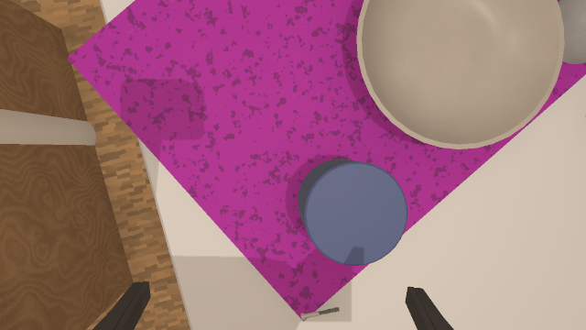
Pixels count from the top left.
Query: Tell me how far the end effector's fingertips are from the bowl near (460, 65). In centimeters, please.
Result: 19.0 centimeters away.
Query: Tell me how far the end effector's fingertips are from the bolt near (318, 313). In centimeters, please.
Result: 11.8 centimeters away.
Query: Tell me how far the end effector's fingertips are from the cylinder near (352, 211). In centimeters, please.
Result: 7.0 centimeters away.
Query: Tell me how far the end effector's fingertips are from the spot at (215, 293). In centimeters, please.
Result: 12.1 centimeters away.
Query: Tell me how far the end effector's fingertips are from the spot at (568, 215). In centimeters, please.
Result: 23.1 centimeters away.
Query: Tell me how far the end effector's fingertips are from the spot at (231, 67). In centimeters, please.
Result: 15.0 centimeters away.
